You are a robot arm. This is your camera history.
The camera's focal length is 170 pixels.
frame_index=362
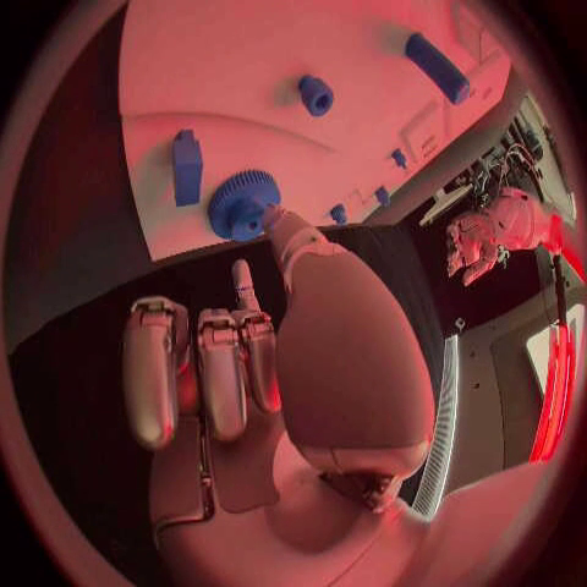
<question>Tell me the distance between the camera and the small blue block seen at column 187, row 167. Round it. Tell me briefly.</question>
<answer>Around 0.05 m.</answer>
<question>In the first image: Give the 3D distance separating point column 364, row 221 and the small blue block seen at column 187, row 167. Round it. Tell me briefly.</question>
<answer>0.39 m or so.</answer>
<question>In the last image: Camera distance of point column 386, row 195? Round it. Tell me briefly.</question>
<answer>Estimated at 0.22 m.</answer>
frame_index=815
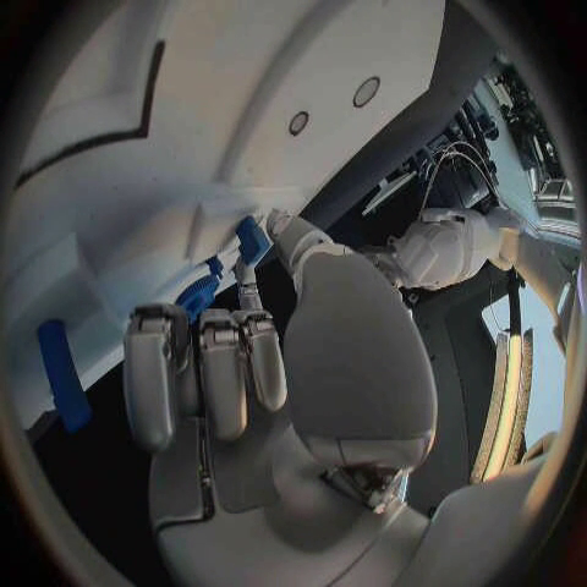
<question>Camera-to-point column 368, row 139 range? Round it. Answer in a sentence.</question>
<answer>It's roughly 0.14 m from the lens.</answer>
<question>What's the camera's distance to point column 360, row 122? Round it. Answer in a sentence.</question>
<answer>It's roughly 0.10 m from the lens.</answer>
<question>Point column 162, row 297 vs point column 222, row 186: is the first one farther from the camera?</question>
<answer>yes</answer>
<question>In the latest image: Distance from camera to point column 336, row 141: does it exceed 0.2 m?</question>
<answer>no</answer>
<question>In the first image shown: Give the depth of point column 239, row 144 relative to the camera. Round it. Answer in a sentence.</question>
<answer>Point column 239, row 144 sits about 0.08 m away.</answer>
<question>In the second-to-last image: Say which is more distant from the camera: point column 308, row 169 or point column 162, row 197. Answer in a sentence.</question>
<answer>Point column 308, row 169 is deeper.</answer>
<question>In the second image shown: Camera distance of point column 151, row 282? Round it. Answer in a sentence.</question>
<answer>It's about 0.10 m away.</answer>
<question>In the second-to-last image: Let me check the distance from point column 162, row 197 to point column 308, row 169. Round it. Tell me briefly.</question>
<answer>Estimated: 0.12 m.</answer>
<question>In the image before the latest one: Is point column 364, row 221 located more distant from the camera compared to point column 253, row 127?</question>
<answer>yes</answer>
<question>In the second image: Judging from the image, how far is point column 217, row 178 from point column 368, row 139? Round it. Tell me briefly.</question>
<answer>Somewhere around 0.16 m.</answer>
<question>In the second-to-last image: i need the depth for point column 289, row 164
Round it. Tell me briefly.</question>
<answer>Maybe 0.11 m.</answer>
